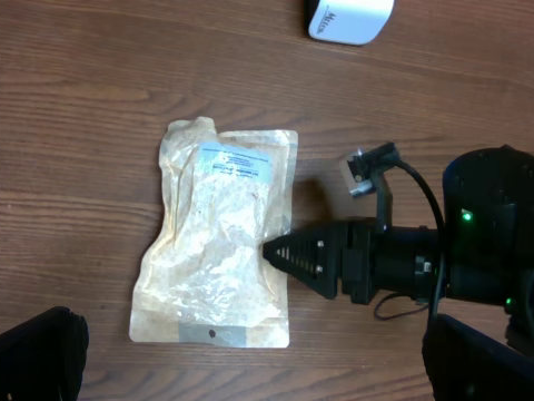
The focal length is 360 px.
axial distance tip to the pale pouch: 19.8 cm
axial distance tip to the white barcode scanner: 39.5 cm
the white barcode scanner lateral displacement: 10.8 cm right
